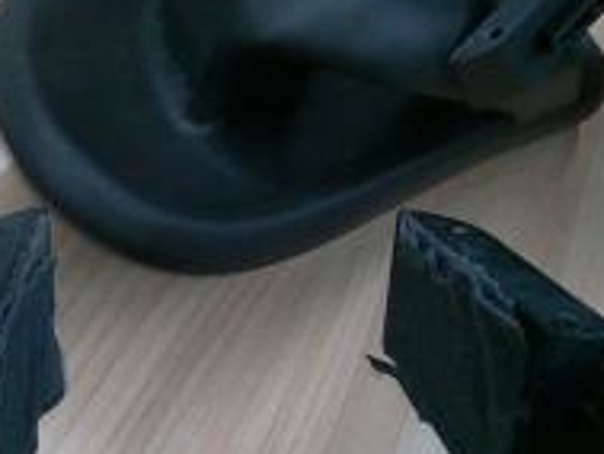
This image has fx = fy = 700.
camera-to-slipper seen at x=164, y=142 distance (millimeters)	192
lens-to-surface at x=103, y=289 distance (millimeters)	206
distance from the surface at x=317, y=257 to the slipper seen at x=164, y=142 (millimeters)	78
